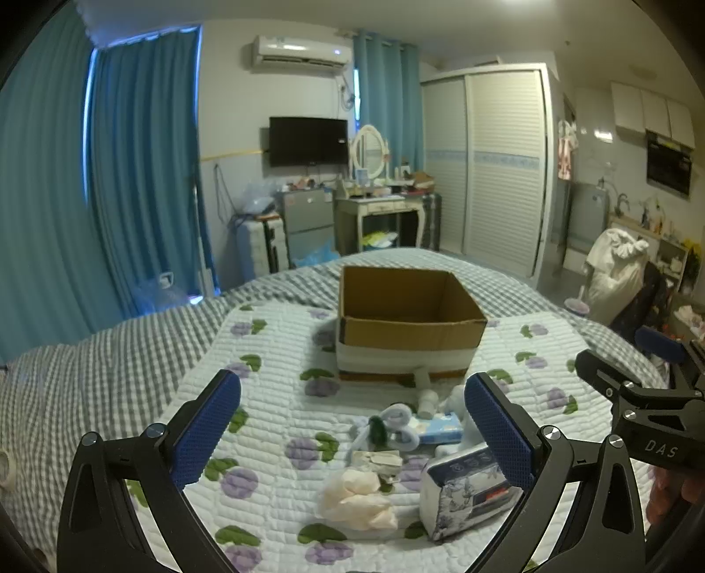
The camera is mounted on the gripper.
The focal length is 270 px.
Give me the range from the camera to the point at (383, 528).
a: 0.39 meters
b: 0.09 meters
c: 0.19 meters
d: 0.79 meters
c
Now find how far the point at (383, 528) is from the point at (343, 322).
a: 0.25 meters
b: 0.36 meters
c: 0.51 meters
a
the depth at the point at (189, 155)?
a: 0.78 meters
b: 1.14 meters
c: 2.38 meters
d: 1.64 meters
d
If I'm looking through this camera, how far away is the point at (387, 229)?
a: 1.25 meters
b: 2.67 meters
b
